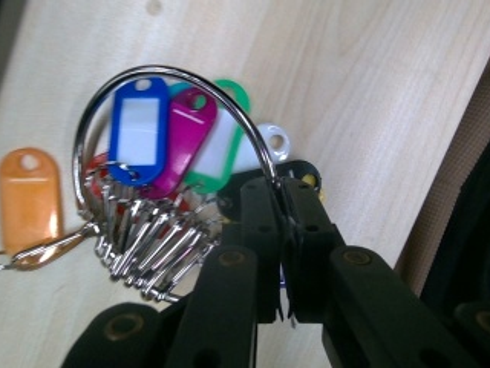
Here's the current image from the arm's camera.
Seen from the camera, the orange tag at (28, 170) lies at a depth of 13.3 cm.
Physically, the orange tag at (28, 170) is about 4.0 cm in length.
